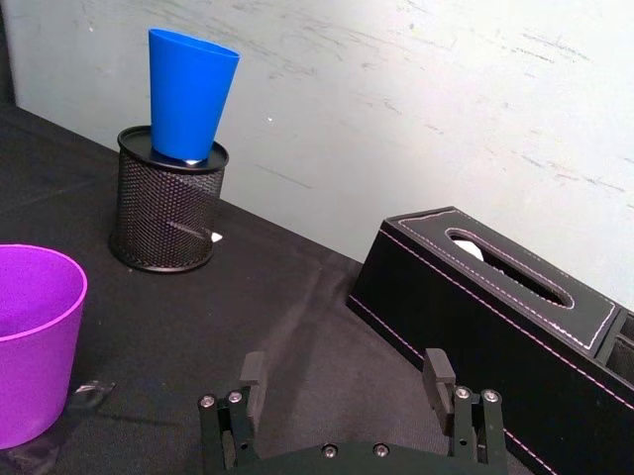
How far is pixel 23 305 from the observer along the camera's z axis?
0.192 m

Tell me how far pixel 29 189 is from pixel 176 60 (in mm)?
227

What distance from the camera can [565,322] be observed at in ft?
0.883

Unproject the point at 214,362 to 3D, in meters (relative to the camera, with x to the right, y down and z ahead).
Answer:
(-0.069, 0.084, 0.264)

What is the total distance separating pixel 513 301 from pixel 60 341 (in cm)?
26.5

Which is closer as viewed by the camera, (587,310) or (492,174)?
(587,310)

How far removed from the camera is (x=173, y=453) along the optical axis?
0.674ft

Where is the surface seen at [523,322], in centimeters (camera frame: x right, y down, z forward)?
(13.7, 5.6, 25.7)

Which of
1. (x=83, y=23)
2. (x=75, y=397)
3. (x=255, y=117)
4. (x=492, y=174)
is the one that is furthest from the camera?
(x=83, y=23)

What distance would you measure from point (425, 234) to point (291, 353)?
0.474 feet

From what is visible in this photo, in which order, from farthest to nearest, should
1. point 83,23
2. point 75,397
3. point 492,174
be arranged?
point 83,23 > point 492,174 > point 75,397

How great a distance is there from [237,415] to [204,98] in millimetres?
217

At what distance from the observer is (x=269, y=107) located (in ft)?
2.254

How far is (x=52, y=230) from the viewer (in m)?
0.329

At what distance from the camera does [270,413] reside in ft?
0.798

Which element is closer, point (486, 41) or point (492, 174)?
point (486, 41)

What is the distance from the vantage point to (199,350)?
268mm

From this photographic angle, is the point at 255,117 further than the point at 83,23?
No

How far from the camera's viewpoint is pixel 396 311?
1.073 feet

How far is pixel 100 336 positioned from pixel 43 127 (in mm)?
375

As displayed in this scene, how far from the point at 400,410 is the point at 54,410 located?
0.695ft

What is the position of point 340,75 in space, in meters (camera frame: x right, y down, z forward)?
(0.039, -0.262, 0.625)

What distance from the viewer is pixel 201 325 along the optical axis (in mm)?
289
